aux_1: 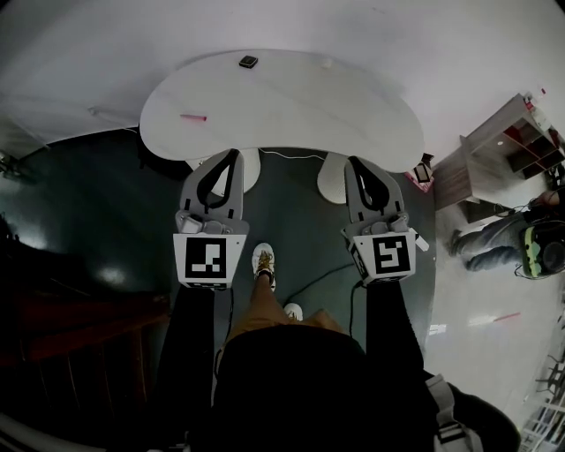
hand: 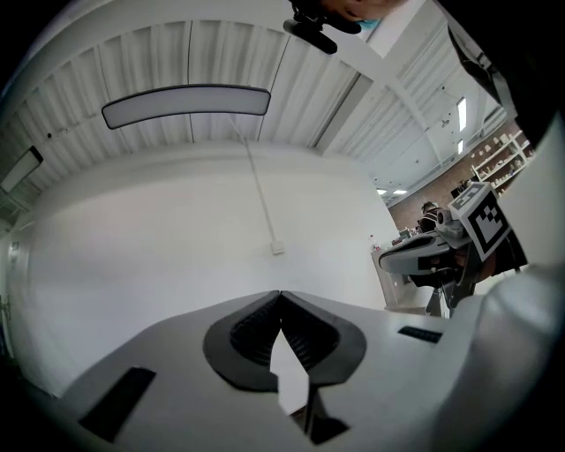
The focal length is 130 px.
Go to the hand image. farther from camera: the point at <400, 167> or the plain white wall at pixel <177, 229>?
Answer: The point at <400, 167>
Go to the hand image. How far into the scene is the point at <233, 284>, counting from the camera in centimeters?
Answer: 75.8 centimeters
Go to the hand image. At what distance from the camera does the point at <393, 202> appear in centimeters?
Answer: 474.3 centimeters
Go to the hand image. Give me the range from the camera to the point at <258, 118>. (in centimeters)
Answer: 115.6 centimeters
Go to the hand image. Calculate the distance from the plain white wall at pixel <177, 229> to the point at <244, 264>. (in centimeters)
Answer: 51.5 centimeters
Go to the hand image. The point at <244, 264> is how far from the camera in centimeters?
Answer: 83.0 centimeters
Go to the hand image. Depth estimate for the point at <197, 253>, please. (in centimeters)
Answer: 75.7 centimeters
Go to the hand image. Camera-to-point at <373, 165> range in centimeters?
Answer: 249.3 centimeters
